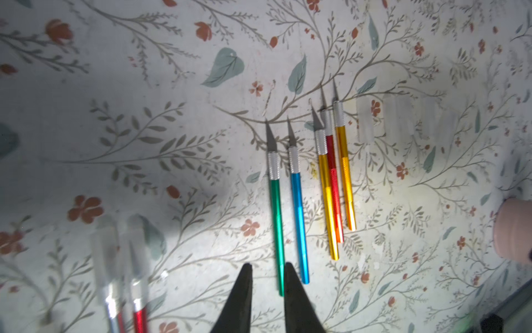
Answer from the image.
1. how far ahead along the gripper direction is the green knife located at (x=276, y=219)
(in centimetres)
~5.1 cm
